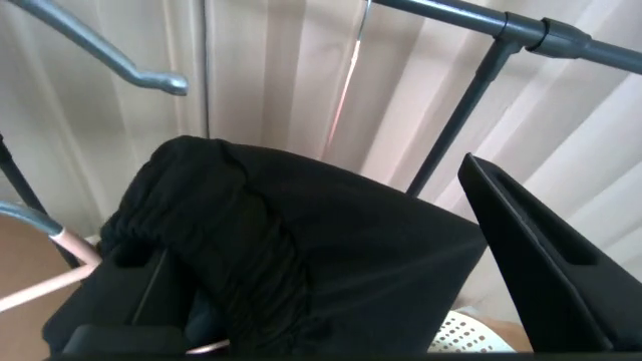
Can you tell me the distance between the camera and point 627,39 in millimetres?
523

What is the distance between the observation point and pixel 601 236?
2.925 ft

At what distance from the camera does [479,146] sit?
2.391 feet
